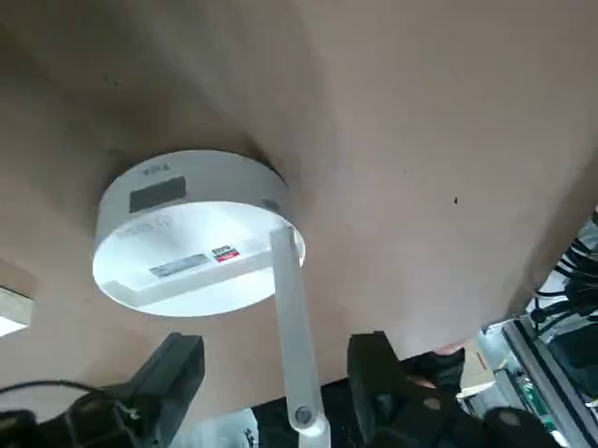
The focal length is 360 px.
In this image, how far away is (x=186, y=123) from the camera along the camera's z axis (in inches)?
6.74

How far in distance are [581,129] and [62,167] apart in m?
0.318

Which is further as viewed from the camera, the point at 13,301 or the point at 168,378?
the point at 13,301

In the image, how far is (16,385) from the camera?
0.344m

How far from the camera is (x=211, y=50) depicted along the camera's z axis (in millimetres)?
148

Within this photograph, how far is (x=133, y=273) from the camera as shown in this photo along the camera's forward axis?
0.199 meters

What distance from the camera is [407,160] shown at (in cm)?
22.8

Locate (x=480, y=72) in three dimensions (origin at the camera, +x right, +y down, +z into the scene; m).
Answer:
(0.094, -0.082, 0.188)

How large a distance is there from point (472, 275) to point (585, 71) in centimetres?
24.9

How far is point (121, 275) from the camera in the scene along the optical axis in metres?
0.197

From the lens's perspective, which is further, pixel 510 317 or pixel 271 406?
pixel 271 406

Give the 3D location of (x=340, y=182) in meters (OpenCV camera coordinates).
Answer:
(0.025, -0.029, 0.230)

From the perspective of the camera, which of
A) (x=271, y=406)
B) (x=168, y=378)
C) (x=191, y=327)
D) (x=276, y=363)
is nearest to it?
(x=168, y=378)

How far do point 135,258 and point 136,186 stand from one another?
3.8cm

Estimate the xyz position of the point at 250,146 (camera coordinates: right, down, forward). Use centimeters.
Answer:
(-2.7, -4.3, 19.1)

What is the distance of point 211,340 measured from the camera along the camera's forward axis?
37.5 centimetres

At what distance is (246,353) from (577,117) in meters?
0.383

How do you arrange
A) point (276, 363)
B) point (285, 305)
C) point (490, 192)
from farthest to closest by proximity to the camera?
point (276, 363), point (490, 192), point (285, 305)

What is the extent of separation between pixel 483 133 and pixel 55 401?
1.658 ft

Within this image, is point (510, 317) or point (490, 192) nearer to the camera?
point (490, 192)

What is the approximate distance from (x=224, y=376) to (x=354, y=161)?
0.376 meters

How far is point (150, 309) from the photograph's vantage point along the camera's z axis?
0.227 metres

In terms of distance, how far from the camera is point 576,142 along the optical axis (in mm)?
256
